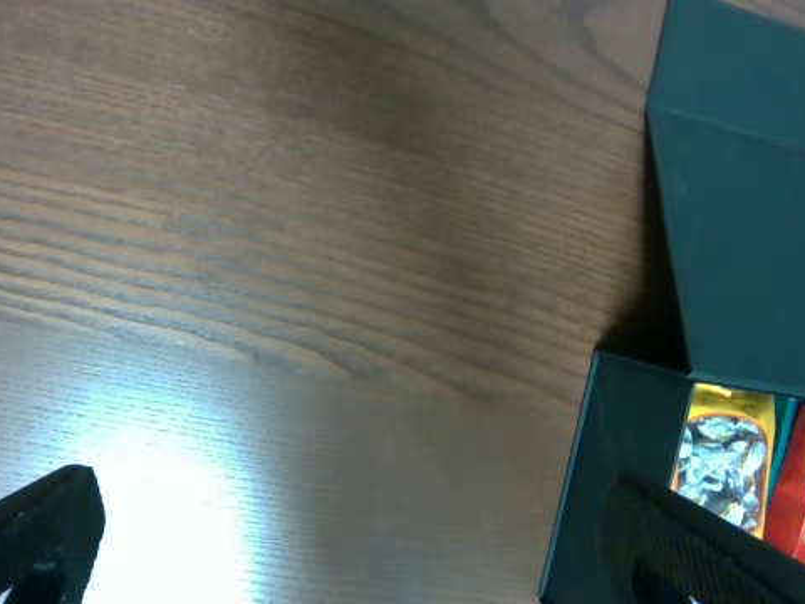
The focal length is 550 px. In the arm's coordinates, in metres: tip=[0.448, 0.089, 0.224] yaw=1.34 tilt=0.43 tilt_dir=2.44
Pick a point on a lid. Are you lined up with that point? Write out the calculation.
Lid: at (765, 91)
Spot straight below the gripper: (262, 330)
Error right in the image ≈ 0.342 m
Error up in the image ≈ 0.163 m
Image right, in the arm's axes = (cos(yaw), sin(yaw)) = (cos(1.34), sin(1.34)) = (0.229, 0.973)
Image up, in the arm's axes = (-sin(yaw), cos(yaw)) = (-0.973, 0.229)
Move = error right · image right + error up · image up = 0.342 · (0.229, 0.973) + 0.163 · (-0.973, 0.229) = (-0.080, 0.370) m
New position = tip + move = (0.448, 0.089) + (-0.080, 0.370) = (0.368, 0.459) m
Length of the move = √((-0.080)² + 0.370²) = 0.379 m
Lined up (within 0.02 m)? 0.379 ≥ 0.02, so no
